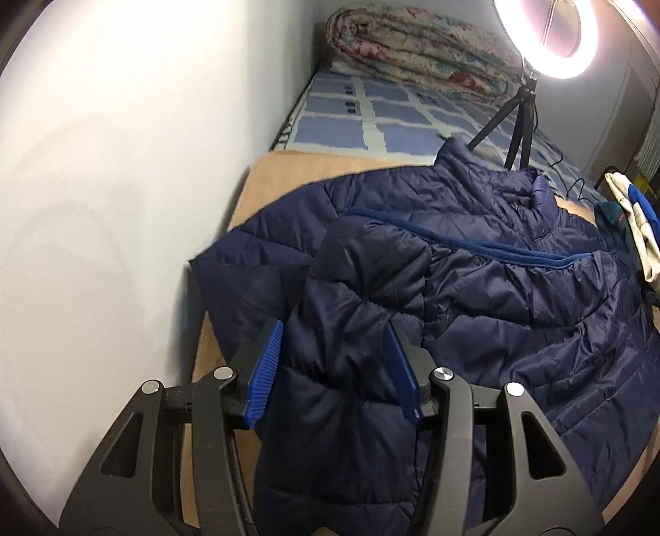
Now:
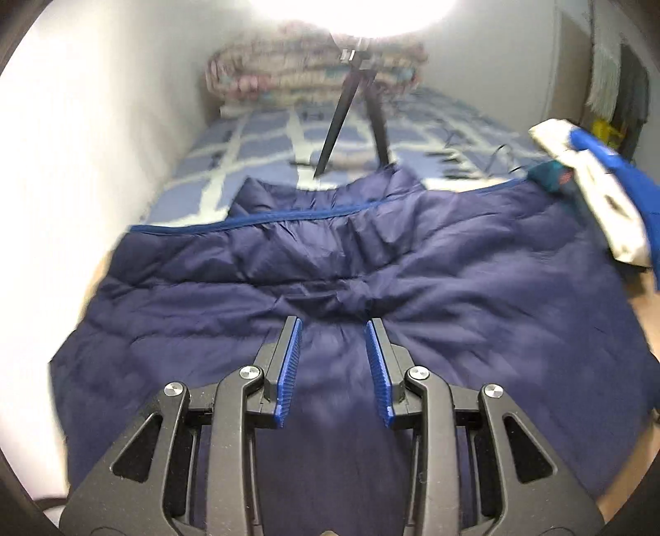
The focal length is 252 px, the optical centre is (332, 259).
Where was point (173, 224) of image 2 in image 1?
[343, 151]
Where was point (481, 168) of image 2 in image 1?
[562, 191]
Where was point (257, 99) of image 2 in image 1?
[371, 66]
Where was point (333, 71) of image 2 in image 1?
[443, 65]
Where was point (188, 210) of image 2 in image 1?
[353, 143]
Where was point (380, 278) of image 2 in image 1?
[542, 243]
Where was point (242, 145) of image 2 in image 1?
[373, 103]
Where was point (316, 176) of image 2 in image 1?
hidden
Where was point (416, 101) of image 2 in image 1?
hidden
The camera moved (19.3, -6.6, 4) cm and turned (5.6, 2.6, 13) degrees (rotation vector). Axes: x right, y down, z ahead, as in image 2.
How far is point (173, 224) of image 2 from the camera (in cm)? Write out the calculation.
Match in image 1: (343, 151)
Lens distortion: too large to triangulate
Estimated depth ≈ 30.2 cm
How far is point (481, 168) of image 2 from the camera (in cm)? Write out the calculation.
Match in image 1: (562, 191)
Lens distortion: too large to triangulate
Estimated depth ≈ 38.3 cm
